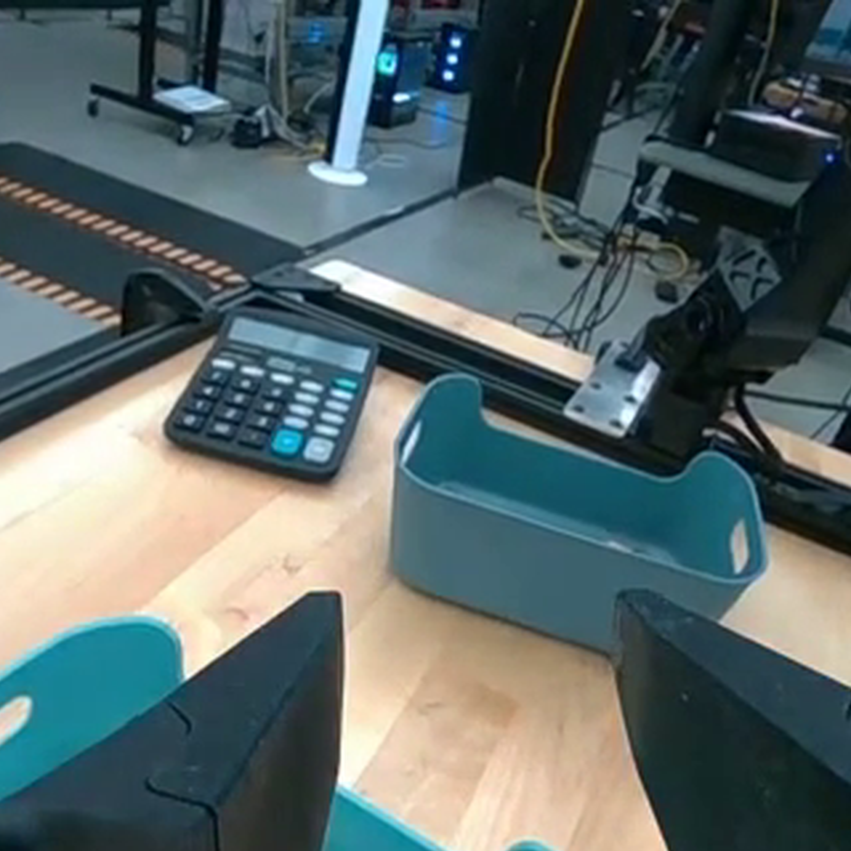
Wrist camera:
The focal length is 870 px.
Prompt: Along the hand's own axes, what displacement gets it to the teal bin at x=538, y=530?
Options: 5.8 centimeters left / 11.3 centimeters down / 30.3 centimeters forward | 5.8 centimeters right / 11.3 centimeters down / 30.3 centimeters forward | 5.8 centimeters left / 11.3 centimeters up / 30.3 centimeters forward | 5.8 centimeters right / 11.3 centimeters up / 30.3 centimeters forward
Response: 5.8 centimeters right / 11.3 centimeters down / 30.3 centimeters forward

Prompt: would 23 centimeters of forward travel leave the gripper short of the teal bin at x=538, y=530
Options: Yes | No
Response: Yes

